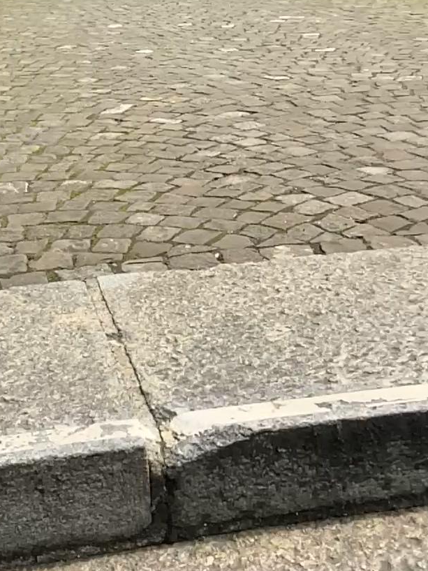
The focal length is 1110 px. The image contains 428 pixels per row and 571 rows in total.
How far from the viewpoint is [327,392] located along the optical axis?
1.65 meters

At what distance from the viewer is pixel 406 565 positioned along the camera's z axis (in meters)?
1.49

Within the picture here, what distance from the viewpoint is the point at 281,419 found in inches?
61.1

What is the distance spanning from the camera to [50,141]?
11.2 ft

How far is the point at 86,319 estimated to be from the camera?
1.96 metres

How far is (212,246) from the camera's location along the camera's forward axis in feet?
7.75

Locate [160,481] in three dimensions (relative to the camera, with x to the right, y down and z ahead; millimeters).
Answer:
(-71, 257, 1494)

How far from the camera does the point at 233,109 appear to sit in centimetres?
379

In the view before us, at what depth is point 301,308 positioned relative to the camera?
2.00 meters

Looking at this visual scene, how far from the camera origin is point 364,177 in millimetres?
2896

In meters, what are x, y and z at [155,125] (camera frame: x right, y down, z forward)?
(-0.19, -0.52, 3.59)
